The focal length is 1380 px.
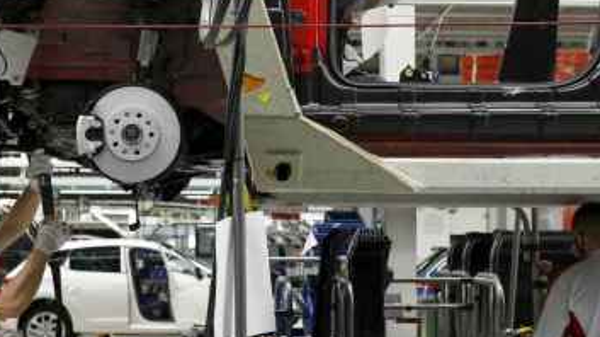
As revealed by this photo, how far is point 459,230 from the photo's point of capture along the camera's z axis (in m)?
15.2

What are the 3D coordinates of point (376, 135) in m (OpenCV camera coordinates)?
(0.24, -0.10, 4.35)

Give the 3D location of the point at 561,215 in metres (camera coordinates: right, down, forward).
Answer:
(2.64, 0.47, 13.98)

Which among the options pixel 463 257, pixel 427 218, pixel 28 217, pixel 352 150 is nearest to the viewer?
pixel 352 150

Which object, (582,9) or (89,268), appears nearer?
(582,9)

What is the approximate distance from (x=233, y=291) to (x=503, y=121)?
127cm

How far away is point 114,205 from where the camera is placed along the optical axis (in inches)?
734

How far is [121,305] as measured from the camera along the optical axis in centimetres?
1524

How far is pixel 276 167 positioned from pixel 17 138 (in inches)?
58.9

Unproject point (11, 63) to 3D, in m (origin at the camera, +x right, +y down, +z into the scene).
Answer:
(-0.99, -0.36, 4.72)

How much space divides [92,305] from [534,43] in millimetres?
10550

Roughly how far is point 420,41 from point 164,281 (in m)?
9.34

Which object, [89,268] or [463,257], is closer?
[463,257]

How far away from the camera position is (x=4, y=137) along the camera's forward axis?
5.08 meters

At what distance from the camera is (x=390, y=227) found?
16.8ft

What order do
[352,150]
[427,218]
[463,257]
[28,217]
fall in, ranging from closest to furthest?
1. [352,150]
2. [28,217]
3. [463,257]
4. [427,218]

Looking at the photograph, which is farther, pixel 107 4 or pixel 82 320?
pixel 82 320

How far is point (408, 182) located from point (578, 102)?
34.2 inches

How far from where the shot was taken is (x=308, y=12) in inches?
174

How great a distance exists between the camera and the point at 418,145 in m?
4.38

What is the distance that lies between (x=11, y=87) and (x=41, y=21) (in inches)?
10.1

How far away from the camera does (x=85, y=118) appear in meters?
4.24

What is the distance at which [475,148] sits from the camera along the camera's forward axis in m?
4.39
